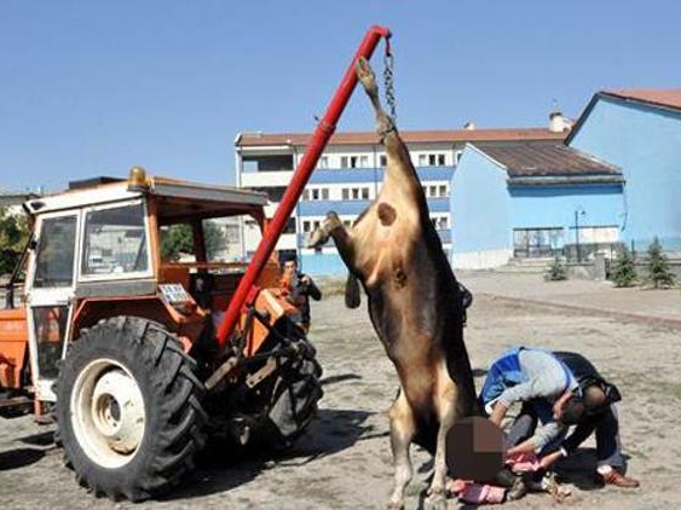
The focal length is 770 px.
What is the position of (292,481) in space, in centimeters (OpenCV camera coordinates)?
(-37, 174, 591)

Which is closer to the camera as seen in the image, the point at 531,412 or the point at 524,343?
the point at 531,412

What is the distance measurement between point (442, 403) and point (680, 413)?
15.8 feet

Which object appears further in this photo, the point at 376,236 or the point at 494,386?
the point at 494,386

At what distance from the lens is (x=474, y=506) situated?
503 centimetres

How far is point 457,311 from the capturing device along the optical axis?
151 inches

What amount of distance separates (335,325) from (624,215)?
31.0 meters

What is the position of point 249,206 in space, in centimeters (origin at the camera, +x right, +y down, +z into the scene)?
(-81, -44, 693)

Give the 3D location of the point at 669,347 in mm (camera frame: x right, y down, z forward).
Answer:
(5249, 1476, 12133)

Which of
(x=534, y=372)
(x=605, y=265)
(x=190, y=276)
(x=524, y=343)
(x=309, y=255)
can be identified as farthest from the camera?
(x=309, y=255)

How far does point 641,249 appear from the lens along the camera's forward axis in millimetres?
39319

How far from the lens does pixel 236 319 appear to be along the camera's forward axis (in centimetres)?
576

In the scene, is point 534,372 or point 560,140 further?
point 560,140

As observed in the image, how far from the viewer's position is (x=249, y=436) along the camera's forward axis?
20.7ft

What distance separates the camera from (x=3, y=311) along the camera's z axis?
7.25 meters

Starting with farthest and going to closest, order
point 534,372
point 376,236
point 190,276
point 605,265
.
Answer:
point 605,265
point 190,276
point 534,372
point 376,236

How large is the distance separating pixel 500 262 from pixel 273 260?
42.9 metres

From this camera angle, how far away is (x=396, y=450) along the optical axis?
12.6 ft

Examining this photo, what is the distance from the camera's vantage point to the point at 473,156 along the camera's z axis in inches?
2071

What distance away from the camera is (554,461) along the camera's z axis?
209 inches

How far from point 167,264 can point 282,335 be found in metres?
1.10

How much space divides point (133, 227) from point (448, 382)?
3202 mm

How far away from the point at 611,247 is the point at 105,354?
3650 centimetres
